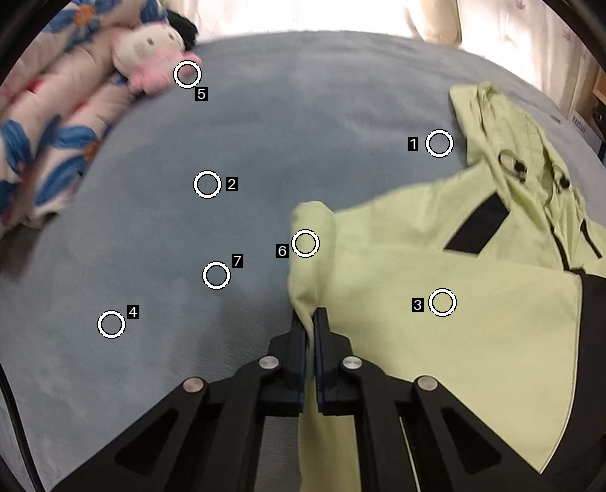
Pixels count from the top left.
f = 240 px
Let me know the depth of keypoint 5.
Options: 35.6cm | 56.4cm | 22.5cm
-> 35.6cm
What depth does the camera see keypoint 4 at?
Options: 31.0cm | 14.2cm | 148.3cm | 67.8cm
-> 14.2cm
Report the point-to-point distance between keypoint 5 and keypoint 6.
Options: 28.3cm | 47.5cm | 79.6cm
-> 47.5cm
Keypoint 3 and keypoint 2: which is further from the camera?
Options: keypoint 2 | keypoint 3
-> keypoint 2
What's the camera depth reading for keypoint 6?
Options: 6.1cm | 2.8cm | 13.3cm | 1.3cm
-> 13.3cm
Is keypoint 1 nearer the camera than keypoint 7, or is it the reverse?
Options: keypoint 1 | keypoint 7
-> keypoint 7
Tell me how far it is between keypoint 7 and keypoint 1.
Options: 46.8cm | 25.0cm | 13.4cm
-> 25.0cm
